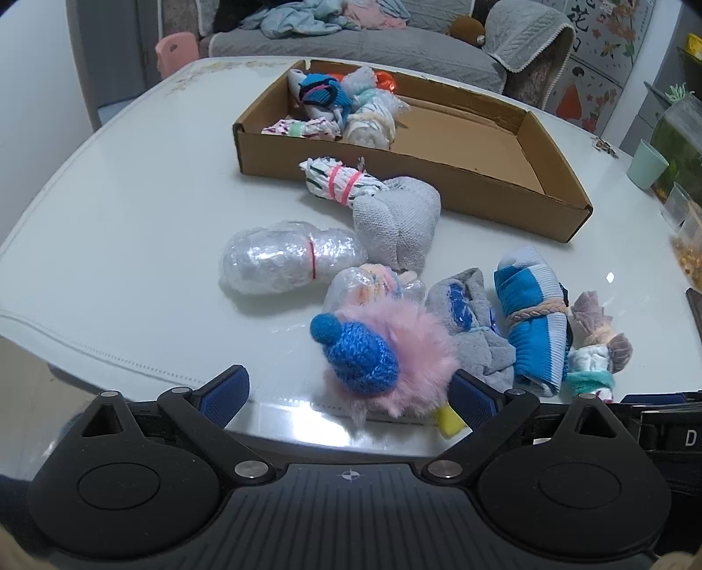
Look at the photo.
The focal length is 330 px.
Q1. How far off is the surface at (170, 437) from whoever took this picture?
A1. 76 mm.

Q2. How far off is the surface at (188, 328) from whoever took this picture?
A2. 178 mm.

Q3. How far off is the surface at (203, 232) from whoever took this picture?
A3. 217 mm.

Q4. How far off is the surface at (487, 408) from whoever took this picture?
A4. 94 mm.

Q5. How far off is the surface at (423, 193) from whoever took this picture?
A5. 224 mm.

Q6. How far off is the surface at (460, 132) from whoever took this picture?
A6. 368 mm.

